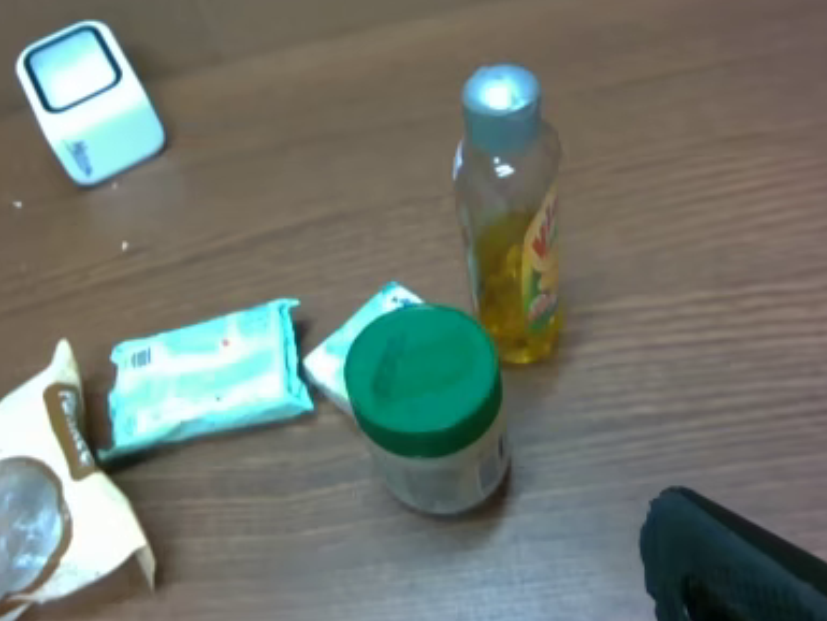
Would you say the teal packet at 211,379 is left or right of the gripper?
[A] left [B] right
[A]
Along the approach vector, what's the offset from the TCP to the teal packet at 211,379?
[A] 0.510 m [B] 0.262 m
[B]
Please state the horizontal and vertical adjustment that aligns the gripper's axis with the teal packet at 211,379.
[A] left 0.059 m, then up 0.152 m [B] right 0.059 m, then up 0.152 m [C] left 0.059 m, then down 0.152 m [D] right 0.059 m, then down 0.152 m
[C]
